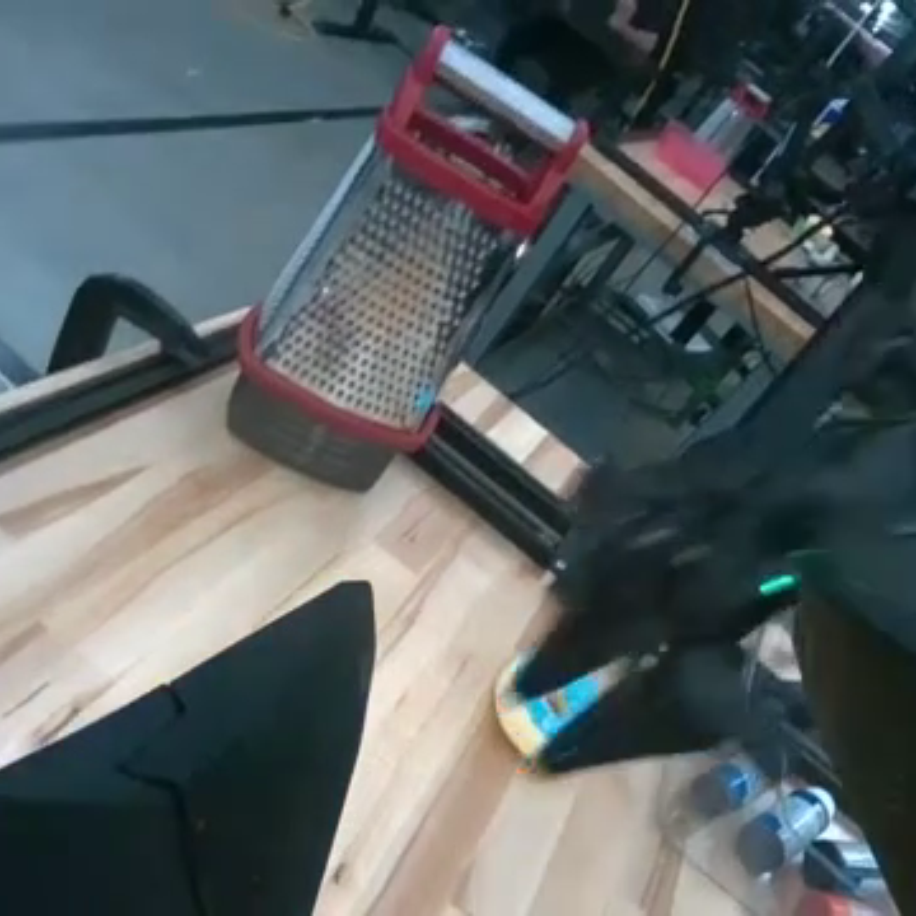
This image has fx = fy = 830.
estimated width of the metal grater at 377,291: 0.121 m.
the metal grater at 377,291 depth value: 0.538 m.
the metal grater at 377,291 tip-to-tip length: 0.306 m.
